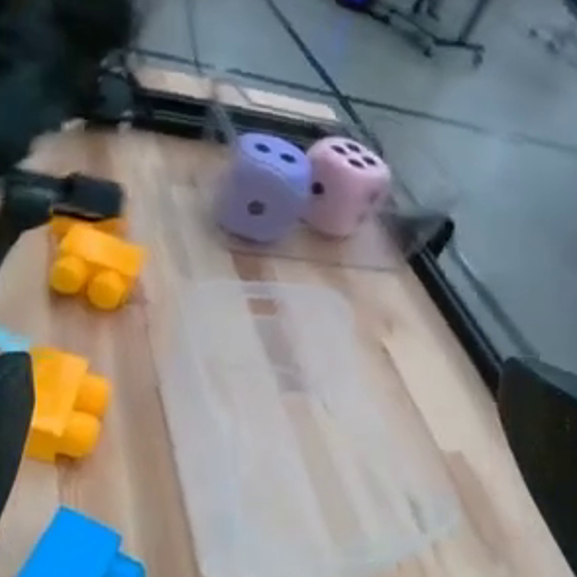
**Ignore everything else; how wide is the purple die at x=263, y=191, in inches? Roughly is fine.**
Something like 3 in.

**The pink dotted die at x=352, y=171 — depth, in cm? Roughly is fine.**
The camera is 65 cm from the pink dotted die at x=352, y=171.

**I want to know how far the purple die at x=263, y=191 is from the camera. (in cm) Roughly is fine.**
I'd estimate 61 cm.

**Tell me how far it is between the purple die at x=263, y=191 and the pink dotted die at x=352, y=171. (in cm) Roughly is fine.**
Just about 11 cm.

